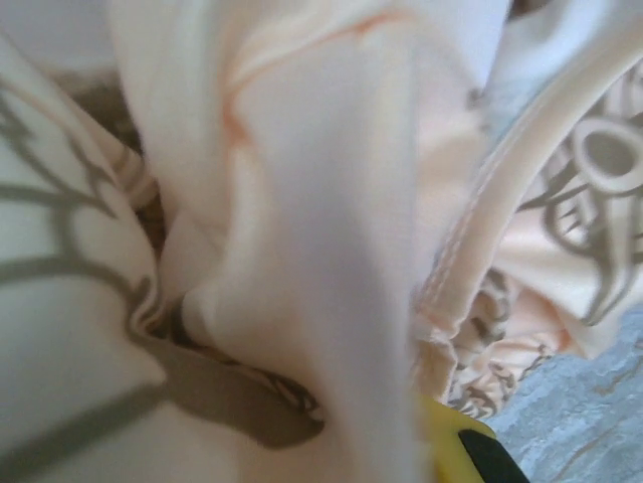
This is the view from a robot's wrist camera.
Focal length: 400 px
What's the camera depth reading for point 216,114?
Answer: 8.6 centimeters
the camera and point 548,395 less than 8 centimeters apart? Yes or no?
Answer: no
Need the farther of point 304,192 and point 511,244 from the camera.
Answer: point 511,244
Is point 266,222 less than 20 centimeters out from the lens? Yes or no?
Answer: yes
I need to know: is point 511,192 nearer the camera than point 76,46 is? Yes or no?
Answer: yes
